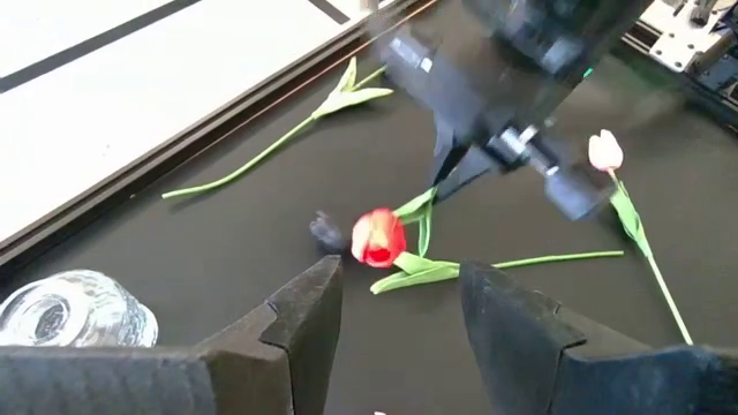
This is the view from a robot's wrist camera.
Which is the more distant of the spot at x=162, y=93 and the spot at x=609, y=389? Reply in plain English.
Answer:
It's the spot at x=162, y=93.
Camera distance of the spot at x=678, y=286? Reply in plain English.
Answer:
15.2 in, roughly.
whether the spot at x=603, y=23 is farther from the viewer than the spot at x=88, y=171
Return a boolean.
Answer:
false
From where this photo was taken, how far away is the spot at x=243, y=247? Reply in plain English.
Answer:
The spot at x=243, y=247 sits about 13.7 in away.
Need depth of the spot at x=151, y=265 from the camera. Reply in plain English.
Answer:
13.0 in, roughly.
